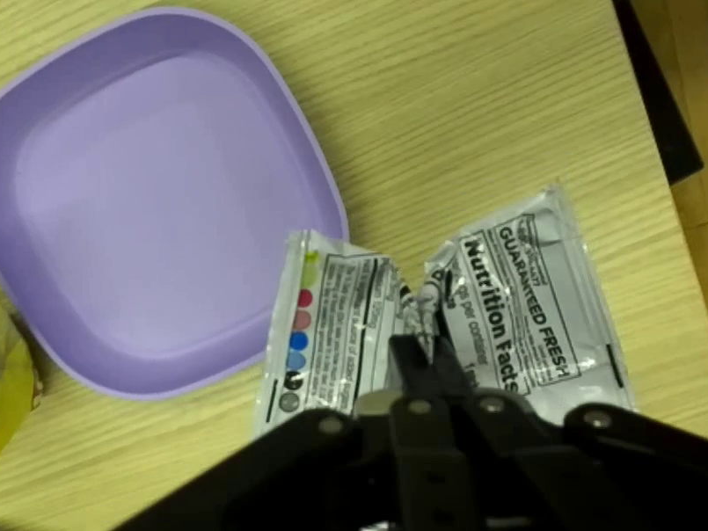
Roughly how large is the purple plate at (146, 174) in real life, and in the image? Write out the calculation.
Actual span ≈ 18.4 cm
Edge pixels: (67, 45), (244, 367)
Apparent span = √((244 - 67)² + (367 - 45)²) = 367 px
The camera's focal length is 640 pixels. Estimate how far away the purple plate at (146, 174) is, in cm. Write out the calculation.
Depth = focal length · actual span / apparent span = 640 · 18.4 / 367 = 32.1 cm
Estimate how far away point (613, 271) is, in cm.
35.0
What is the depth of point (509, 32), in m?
0.326
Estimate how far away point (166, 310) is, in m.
0.372
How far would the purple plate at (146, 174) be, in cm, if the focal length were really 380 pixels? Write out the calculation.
Depth = focal length · actual span / apparent span = 380 · 18.4 / 367 = 19.1 cm
